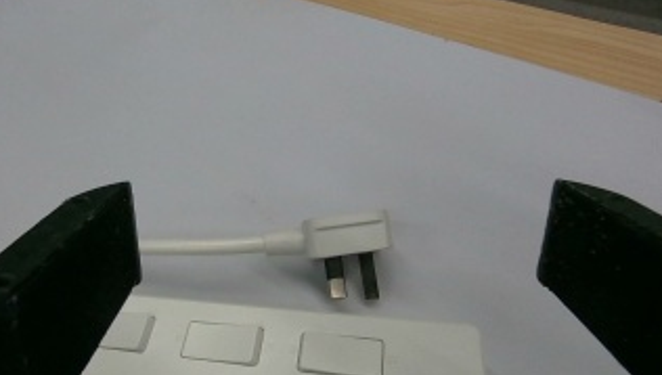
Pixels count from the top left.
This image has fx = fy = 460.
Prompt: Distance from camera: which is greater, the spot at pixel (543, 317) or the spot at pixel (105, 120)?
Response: the spot at pixel (105, 120)

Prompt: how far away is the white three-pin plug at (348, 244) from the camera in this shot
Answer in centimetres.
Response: 18.4 cm

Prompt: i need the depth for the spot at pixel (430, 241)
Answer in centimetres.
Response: 21.8 cm

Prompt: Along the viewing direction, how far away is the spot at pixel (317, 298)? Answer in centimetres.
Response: 20.3 cm

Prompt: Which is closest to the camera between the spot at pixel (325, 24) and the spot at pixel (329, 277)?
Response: the spot at pixel (329, 277)

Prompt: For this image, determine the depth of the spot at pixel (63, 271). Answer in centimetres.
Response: 6.6 cm

